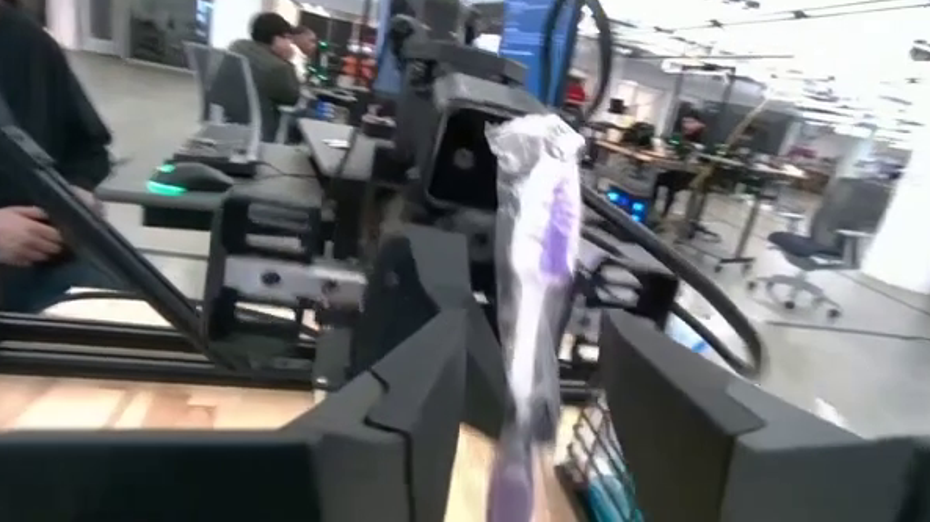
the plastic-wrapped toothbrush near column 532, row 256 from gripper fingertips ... 1.8 centimeters
